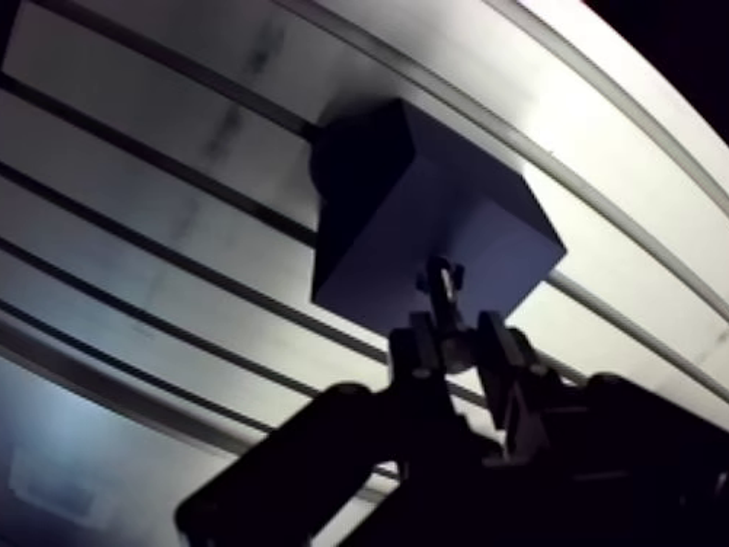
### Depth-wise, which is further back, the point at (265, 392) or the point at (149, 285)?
Of the point at (265, 392) and the point at (149, 285), the camera is farther from the point at (265, 392).

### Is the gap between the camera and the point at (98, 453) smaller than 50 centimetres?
yes

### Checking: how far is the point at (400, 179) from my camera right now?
The camera sees the point at (400, 179) at a depth of 19.3 centimetres.

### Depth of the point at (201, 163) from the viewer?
The distance from the camera to the point at (201, 163) is 26.2 centimetres.

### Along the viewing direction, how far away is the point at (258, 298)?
The point at (258, 298) sits 31.4 centimetres from the camera.

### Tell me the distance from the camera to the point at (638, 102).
The point at (638, 102) has a depth from the camera of 24.5 centimetres.

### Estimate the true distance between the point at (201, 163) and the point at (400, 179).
The vector from the point at (201, 163) to the point at (400, 179) has a length of 11.7 centimetres.

